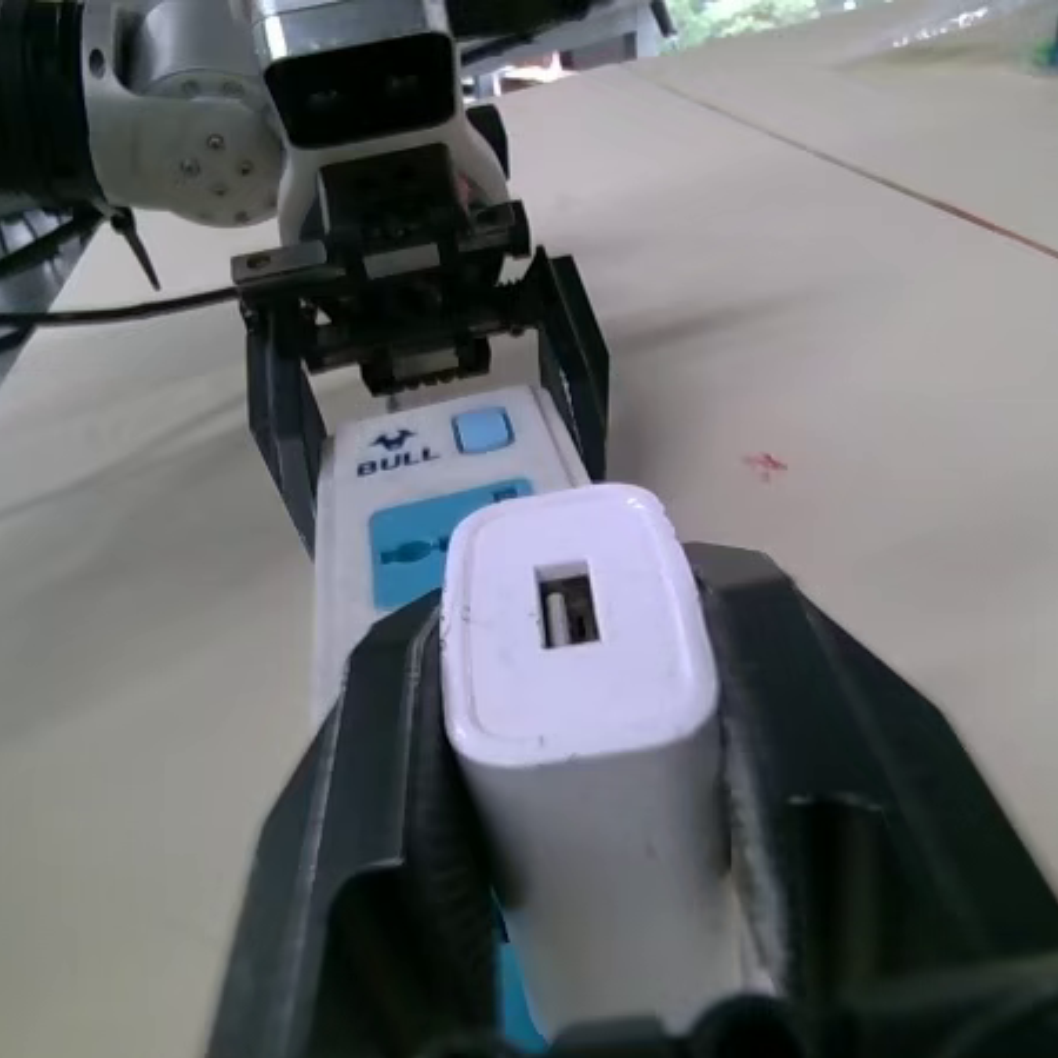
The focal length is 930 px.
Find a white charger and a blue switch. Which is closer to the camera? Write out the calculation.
White charger: pixel (581, 687), depth ≈ 7.2 cm
Blue switch: pixel (483, 429), depth ≈ 20.2 cm
Comparison: 7.2 < 20.2
Answer: white charger
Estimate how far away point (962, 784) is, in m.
0.062
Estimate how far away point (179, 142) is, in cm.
26.0
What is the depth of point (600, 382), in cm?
22.2
